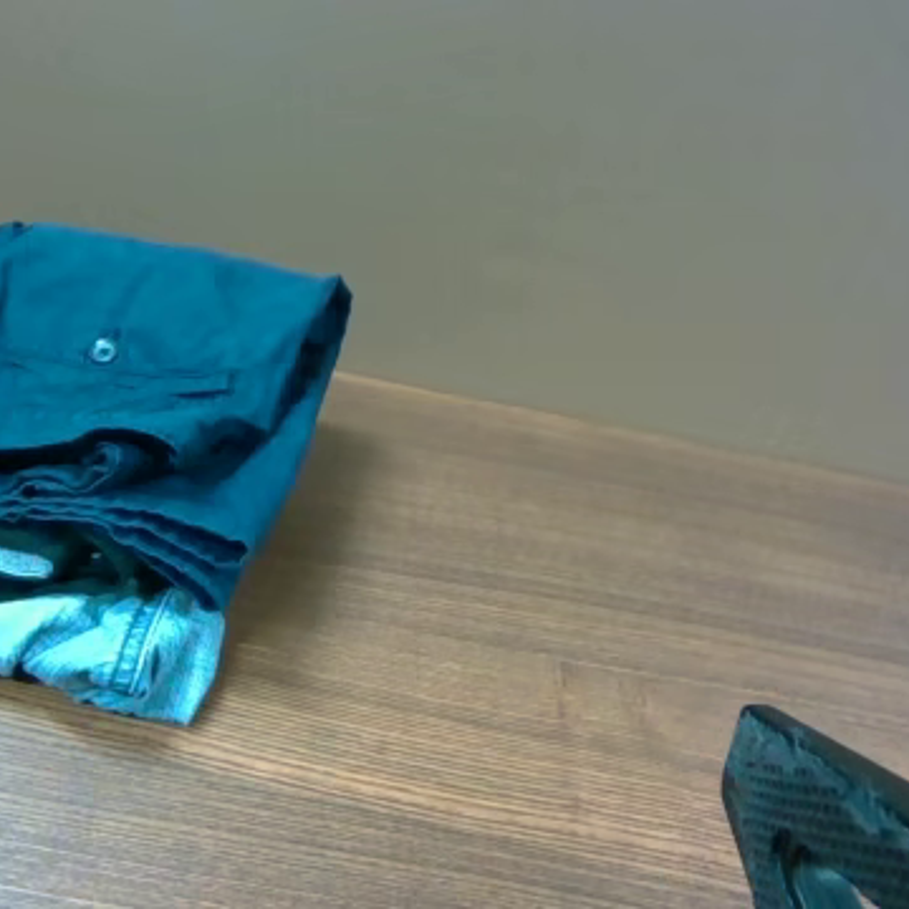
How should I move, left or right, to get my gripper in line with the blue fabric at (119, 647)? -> Left.
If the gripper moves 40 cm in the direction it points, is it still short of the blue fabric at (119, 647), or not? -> No.
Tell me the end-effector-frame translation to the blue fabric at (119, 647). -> Left 7.8 cm, down 11.9 cm and forward 16.3 cm.
